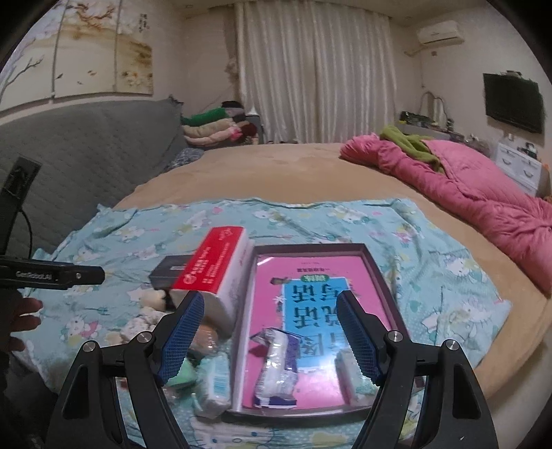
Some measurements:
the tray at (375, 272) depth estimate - 0.342 m
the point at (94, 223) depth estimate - 0.603 m
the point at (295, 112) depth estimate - 2.470 m
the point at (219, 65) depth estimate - 2.103 m
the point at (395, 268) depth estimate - 0.340 m
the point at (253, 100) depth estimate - 2.370 m
